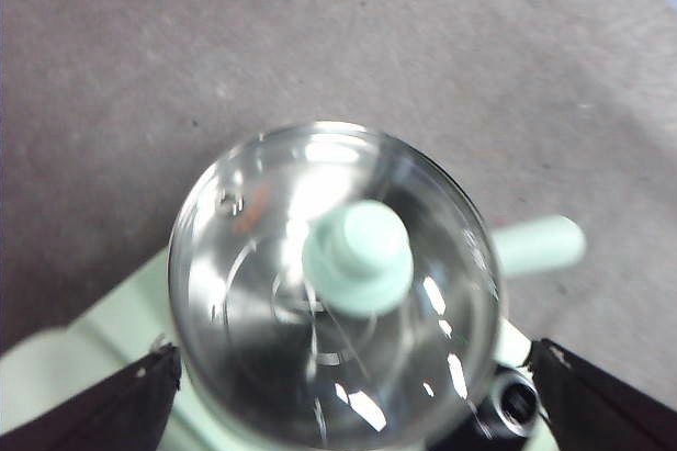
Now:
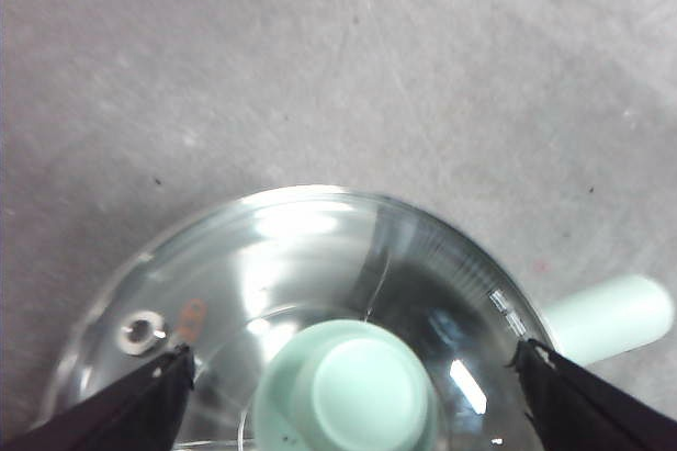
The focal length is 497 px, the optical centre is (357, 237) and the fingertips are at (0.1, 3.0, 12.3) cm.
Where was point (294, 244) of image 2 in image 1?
[322, 167]
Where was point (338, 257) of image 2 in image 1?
[350, 181]
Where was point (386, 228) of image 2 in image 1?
[386, 161]
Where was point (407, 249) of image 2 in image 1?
[401, 178]
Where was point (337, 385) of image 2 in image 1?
[358, 226]
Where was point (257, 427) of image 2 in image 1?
[302, 258]
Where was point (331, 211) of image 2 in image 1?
[351, 144]
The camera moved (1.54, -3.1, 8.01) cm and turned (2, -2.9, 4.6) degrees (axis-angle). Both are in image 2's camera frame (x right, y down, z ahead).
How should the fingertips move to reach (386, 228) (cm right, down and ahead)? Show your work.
In image 1: (386, 161)
Lens distortion: small
Without the rotation = (386, 161) rotated by (-2, 2.9, -4.6) degrees = (406, 175)
Shift in y = 175 - 228 = -53 px
Pixels from centre = 175 - 237 = -62 px
Depth = (focal length × move down - pixels from centre × move ahead) / shift = (497 × (-3.1) - (-62) × 8.01) / (-53) = (-1540.7 - (-496.62)) / (-53) = -1044.08 / (-53) = 19.7 cm
Right of the camera = (x - centre x) × depth / focal length = (386 - 357) × 19.7 / 497 = 1.1 cm
Down from the camera = (y - centre y) × depth / focal length = (228 - 237) × 19.7 / 497 = -0.4 cm
Offset = (right, down, depth) - fingertips = (1.1, -0.4, 19.7) - (0.1, 3.0, 12.3) = (1.0, -3.4, 7.4) cm
Would closing now pinch that exact spot? no
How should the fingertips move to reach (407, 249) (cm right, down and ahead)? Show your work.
In image 1: (401, 178)
Lens distortion: small
Without the rotation = (401, 178) rotated by (-2, 2.9, -4.6) degrees = (422, 191)
Shift in y = 191 - 249 = -58 px
Pixels from centre = 191 - 237 = -46 px
Depth = (focal length × move down - pixels from centre × move ahead) / shift = (497 × (-3.1) - (-46) × 8.01) / (-58) = (-1540.7 - (-368.46)) / (-58) = -1172.24 / (-58) = 20.2 cm
Right of the camera = (x - centre x) × depth / focal length = (407 - 357) × 20.2 / 497 = 2.0 cm
Down from the camera = (y - centre y) × depth / focal length = (249 - 237) × 20.2 / 497 = 0.5 cm
Offset = (right, down, depth) - fingertips = (2.0, 0.5, 20.2) - (0.1, 3.0, 12.3) = (1.9, -2.5, 7.9) cm
Would closing now pinch that exact spot? no
